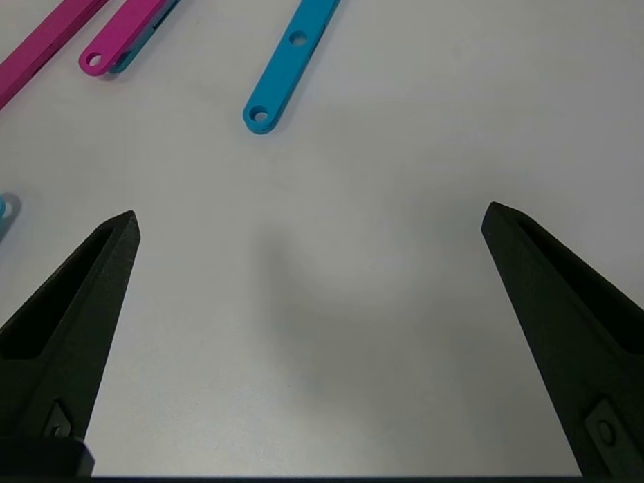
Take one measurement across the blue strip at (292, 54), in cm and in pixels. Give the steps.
True size: about 1.9 cm
Edges: (277, 46), (307, 62)
Size in the image = sqrt((307 - 277)^2 + (62 - 46)^2) = 34 px
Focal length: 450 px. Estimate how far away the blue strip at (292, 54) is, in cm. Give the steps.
Depth = focal length * true size / size in the image = 450 * 1.9 / 34 = 25.1 cm
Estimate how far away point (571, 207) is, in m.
0.206
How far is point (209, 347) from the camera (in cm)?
21.3
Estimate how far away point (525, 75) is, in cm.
22.7
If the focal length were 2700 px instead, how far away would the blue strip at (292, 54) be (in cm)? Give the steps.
Depth = focal length * true size / size in the image = 2700 * 1.9 / 34 = 150.9 cm
